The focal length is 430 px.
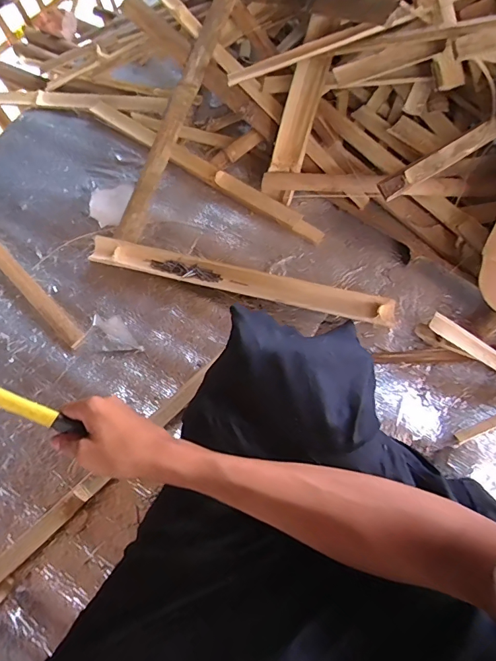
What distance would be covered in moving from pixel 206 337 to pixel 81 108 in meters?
0.580

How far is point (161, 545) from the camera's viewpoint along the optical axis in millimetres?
453

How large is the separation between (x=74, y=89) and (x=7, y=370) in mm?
658

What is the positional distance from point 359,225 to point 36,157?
2.146 feet

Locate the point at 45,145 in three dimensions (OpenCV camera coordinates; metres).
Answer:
(-0.421, -0.384, 0.847)

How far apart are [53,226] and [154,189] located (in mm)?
205

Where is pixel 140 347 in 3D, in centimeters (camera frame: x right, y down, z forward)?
(-17.7, 2.6, 68.9)

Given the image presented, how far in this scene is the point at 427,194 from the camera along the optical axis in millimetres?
736

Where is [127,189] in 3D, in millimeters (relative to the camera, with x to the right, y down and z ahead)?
(-229, -267, 789)

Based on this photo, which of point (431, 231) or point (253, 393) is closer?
point (253, 393)

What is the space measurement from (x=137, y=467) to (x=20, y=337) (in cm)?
42.9

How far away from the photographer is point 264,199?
0.756m

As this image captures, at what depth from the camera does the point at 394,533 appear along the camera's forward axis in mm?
374

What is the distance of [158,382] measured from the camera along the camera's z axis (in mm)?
667

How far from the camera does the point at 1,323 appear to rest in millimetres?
707

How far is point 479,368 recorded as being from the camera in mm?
637

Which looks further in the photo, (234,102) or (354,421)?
(234,102)

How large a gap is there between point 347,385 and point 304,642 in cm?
23.3

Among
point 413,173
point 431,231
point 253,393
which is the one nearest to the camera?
point 253,393

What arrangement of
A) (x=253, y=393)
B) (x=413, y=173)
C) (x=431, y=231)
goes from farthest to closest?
(x=431, y=231)
(x=413, y=173)
(x=253, y=393)

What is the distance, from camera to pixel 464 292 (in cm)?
69.3

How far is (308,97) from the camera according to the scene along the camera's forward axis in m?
0.717

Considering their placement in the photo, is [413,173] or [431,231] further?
[431,231]
